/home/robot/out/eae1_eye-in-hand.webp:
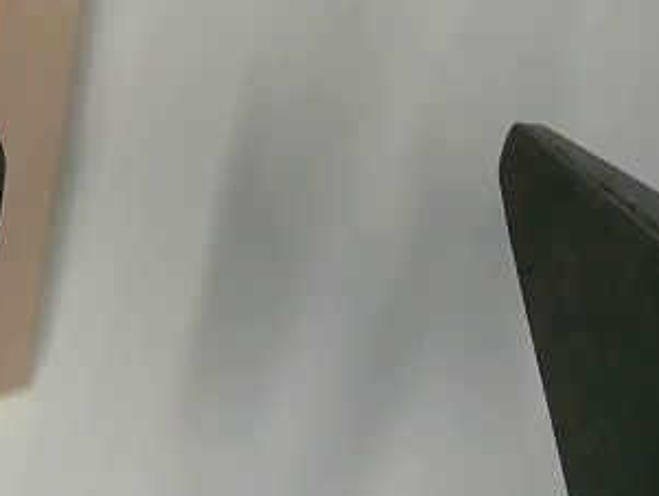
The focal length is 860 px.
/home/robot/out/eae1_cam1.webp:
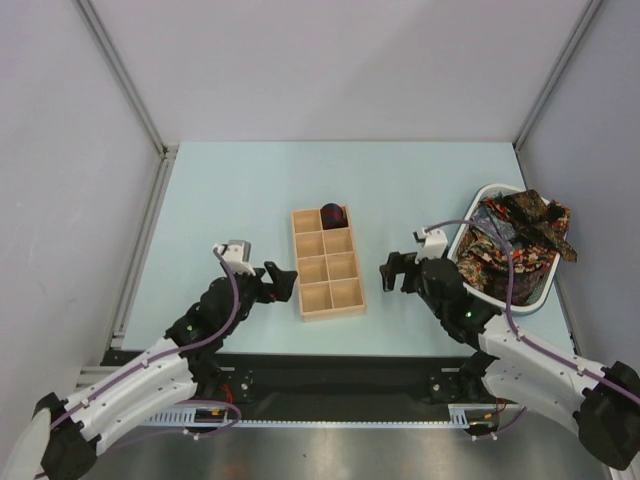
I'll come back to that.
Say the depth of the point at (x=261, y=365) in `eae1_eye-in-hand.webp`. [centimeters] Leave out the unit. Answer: 27.2
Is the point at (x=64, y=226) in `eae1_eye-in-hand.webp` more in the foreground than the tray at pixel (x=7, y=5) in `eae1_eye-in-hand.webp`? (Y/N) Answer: N
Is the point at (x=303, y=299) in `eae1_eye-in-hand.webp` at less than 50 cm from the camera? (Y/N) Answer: Y
